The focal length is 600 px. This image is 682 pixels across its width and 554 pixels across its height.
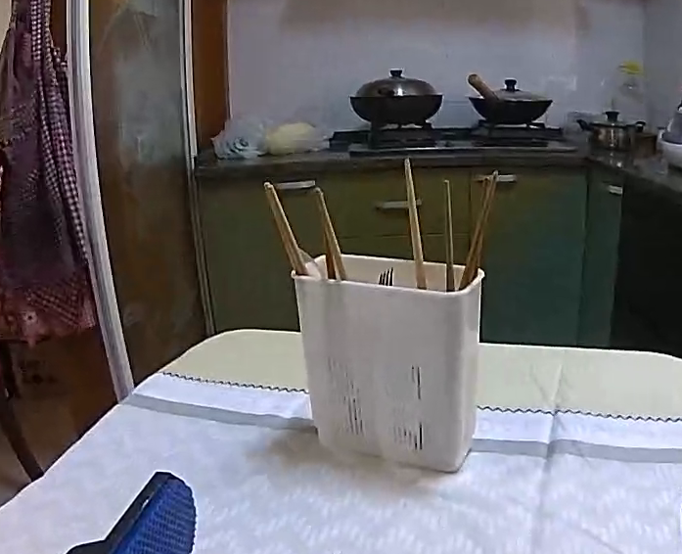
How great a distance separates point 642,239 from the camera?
4.781ft

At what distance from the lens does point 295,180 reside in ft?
6.183

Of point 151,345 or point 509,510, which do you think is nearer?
point 509,510

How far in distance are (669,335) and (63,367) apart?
5.219ft

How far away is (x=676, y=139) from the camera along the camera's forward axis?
4.765ft

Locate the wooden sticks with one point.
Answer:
[414, 227]

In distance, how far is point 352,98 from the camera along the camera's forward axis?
2032 millimetres

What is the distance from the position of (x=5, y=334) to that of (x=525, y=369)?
1446mm

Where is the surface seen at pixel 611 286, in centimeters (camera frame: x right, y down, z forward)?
(81.0, 2.2, 169.1)

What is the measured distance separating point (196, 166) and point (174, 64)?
0.341m

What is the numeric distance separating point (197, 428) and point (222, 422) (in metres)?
0.026

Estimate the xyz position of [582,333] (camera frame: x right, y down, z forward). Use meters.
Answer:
(0.832, 0.191, 1.962)

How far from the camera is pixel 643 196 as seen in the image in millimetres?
1436

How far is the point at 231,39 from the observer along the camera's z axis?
226.5 centimetres

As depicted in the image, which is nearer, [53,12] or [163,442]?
[163,442]

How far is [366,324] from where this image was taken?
44.9 cm

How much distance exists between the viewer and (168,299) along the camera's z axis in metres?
1.682

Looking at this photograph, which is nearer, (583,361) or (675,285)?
(583,361)
